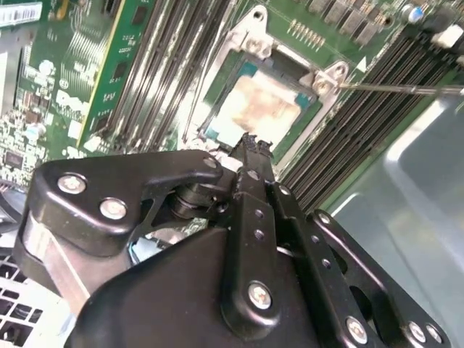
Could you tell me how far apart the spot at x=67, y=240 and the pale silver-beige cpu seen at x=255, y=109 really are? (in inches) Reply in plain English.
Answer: Just about 5.1 inches.
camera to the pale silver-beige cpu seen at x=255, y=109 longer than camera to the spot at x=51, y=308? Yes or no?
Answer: No.
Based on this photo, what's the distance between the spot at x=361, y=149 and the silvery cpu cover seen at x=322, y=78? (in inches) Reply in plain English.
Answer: Straight line: 2.3 inches.
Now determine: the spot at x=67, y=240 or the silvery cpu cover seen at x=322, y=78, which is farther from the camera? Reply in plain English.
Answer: That would be the silvery cpu cover seen at x=322, y=78.
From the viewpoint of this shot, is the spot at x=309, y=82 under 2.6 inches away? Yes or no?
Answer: No.
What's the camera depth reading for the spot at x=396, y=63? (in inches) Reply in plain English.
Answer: The depth is 6.4 inches.
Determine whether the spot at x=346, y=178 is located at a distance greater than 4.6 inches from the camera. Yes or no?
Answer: Yes.
